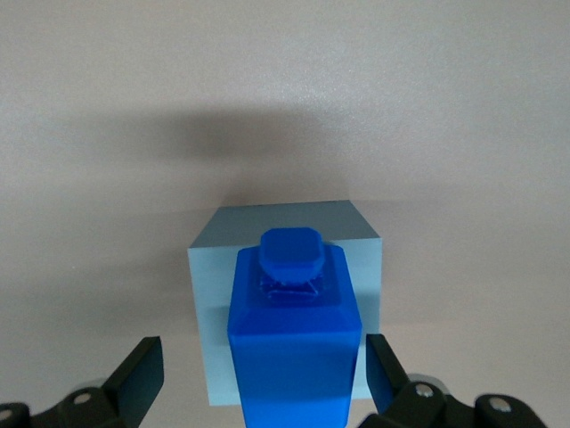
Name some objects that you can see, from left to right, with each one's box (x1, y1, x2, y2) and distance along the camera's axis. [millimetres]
light blue box: [188, 201, 382, 406], 161 mm
blue plastic bottle: [228, 227, 362, 428], 115 mm

